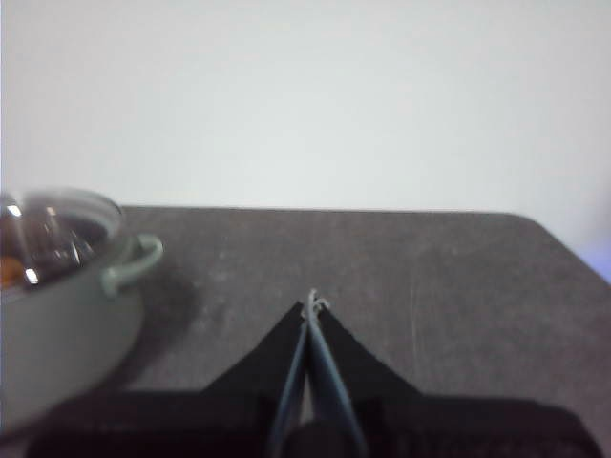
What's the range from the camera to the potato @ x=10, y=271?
about 42.3 cm
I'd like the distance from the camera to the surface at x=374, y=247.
about 67.7 cm
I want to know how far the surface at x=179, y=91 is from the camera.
about 72.1 cm
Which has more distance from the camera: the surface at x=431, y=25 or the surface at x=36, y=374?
the surface at x=431, y=25
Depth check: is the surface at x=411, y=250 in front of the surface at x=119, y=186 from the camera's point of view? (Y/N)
Y
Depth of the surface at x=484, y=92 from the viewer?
about 71.5 cm
